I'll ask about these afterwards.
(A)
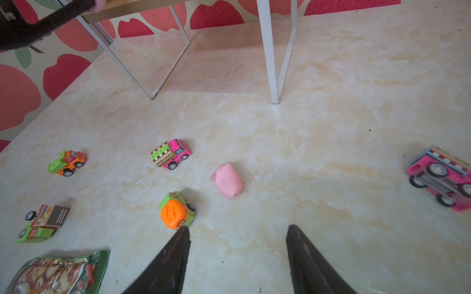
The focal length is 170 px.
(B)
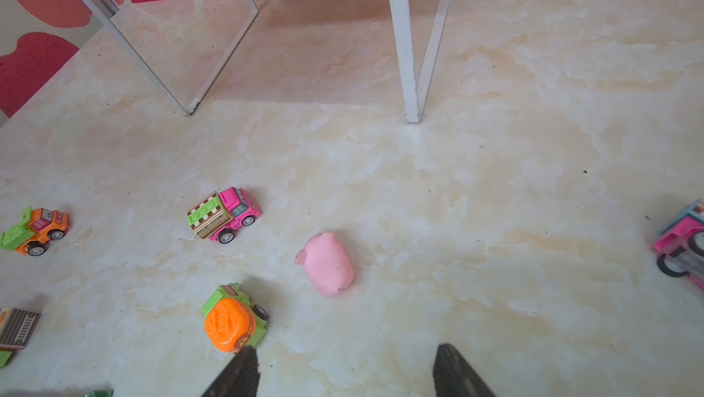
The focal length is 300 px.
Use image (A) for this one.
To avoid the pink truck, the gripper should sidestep left.
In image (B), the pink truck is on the right.
